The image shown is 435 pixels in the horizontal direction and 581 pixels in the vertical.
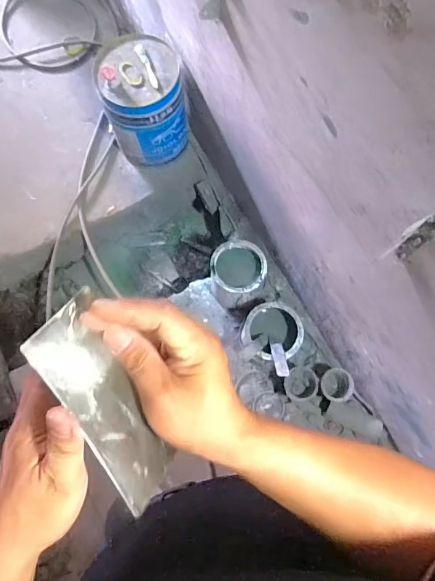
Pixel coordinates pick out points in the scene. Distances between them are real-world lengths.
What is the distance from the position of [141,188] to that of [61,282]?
1.696ft

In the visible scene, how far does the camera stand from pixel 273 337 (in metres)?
1.25

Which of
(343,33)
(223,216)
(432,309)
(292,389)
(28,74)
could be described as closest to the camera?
(343,33)

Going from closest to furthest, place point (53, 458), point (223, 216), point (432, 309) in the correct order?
point (53, 458) < point (432, 309) < point (223, 216)

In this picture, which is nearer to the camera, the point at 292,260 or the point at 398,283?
the point at 398,283

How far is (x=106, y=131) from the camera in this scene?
162.7 cm

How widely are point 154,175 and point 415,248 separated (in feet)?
4.00

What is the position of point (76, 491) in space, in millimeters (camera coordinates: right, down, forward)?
(-88, 126, 263)

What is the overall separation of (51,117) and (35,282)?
0.65 meters

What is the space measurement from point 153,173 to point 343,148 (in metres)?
1.08

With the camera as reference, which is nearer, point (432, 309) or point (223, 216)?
point (432, 309)

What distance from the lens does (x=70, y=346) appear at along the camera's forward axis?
0.876 ft

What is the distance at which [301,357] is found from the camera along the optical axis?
54.62 inches

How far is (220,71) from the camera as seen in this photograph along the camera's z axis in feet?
3.55

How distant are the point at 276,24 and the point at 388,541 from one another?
2.592ft

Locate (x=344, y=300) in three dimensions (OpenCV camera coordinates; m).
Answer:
(0.326, 0.024, 1.078)

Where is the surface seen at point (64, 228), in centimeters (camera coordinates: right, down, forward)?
(-56.5, -22.7, 154.6)

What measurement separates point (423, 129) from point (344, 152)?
197 millimetres

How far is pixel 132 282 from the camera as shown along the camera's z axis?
1.65 metres

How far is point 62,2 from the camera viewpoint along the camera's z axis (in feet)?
5.98

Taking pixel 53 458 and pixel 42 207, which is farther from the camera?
pixel 42 207

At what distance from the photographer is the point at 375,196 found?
0.72m

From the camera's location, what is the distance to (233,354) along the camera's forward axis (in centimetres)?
143.0
